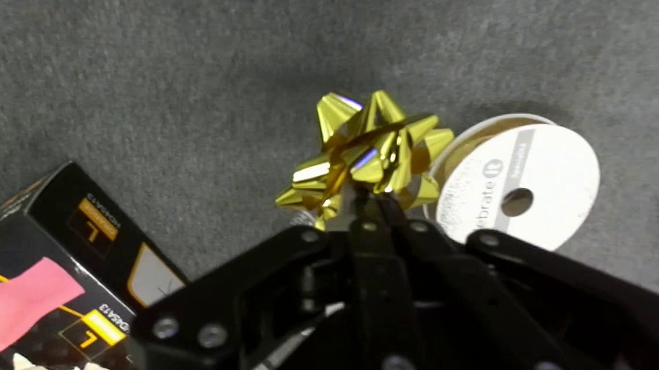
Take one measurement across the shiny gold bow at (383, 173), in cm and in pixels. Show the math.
Real size ≈ 5.4 cm
Endpoints: (321, 147), (436, 196)
Size in the image = sqrt((436 - 321)^2 + (196 - 147)^2) = 125 px
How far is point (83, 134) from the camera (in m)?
0.228
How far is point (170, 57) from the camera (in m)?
0.216
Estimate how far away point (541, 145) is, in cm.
23.8
